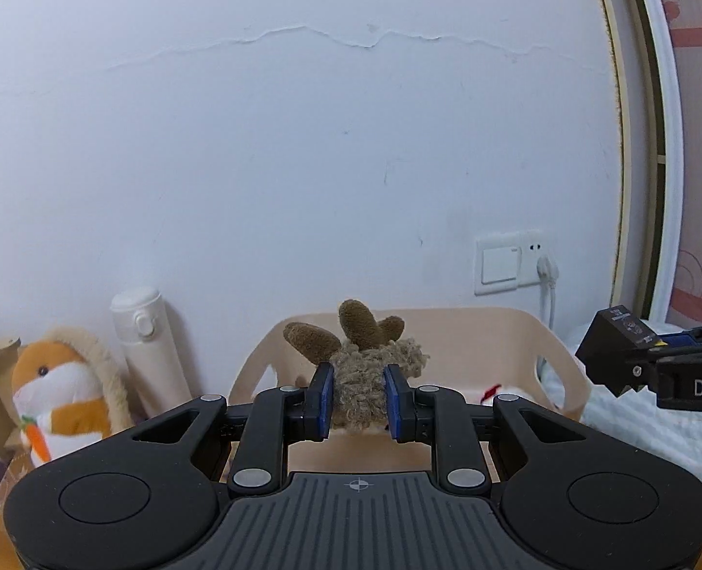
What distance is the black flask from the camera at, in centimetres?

I don't see a black flask.

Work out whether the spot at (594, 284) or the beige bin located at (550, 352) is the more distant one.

Comparing the spot at (594, 284) with the beige bin located at (550, 352), the object at greater depth is the spot at (594, 284).

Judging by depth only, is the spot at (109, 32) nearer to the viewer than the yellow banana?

I can't tell, because I don't see any yellow banana.

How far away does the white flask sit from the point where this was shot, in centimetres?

The white flask is at a depth of 34.0 cm.

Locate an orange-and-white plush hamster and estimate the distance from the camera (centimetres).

(64, 400), 24.3 cm

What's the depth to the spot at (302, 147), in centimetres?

Seen from the camera, the spot at (302, 147) lies at a depth of 39.7 cm.

